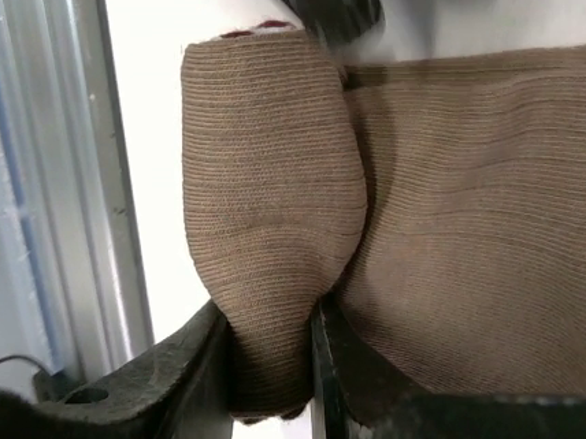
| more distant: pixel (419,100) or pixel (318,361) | Pixel (419,100) |
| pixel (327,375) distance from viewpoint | 9 cm |
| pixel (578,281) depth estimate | 10 cm |
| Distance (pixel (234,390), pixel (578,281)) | 7 cm |
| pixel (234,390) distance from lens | 12 cm |
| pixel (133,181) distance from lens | 19 cm |
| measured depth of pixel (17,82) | 22 cm |
